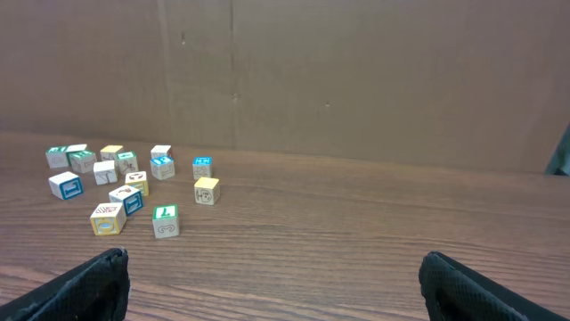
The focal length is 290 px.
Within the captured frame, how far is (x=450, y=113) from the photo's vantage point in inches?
22.34

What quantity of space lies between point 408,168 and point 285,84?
30.6cm

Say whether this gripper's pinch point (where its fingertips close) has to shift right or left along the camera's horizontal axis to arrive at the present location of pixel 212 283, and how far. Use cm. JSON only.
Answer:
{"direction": "left", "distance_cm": 7.6}

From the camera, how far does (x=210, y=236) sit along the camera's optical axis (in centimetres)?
38.4

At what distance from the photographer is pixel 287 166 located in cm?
58.3

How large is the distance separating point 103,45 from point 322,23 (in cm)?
44.5

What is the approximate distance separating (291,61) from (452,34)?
290 millimetres

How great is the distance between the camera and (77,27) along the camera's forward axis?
57.7 centimetres

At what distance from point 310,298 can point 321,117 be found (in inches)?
15.00

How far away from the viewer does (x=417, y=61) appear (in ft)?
1.751

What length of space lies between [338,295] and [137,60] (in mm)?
576

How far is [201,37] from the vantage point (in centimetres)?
55.8

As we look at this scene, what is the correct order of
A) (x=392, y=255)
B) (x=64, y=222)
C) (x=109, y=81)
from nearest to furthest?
1. (x=392, y=255)
2. (x=64, y=222)
3. (x=109, y=81)

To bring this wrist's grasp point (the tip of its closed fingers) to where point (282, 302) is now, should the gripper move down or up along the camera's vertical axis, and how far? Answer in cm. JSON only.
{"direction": "down", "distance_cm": 11.3}

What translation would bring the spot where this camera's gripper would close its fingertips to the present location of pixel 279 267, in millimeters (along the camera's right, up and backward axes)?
(-4, -92, -244)

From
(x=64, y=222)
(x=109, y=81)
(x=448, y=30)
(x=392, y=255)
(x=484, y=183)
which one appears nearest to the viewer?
(x=392, y=255)

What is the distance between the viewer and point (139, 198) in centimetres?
42.4

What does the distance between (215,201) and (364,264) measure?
0.237 m

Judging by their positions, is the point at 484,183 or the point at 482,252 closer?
the point at 482,252

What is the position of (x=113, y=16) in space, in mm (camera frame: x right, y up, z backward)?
(-330, 279, -559)

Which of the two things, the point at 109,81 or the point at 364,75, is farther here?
the point at 109,81

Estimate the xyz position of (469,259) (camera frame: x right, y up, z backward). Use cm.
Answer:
(23.9, -12.7, -36.5)

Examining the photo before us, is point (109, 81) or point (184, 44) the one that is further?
point (109, 81)

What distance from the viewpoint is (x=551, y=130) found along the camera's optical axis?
1.839 ft

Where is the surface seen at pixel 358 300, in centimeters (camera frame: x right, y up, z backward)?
(8.0, -14.8, -30.3)

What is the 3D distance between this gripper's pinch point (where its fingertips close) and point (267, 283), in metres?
0.247

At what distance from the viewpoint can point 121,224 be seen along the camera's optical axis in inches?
15.19
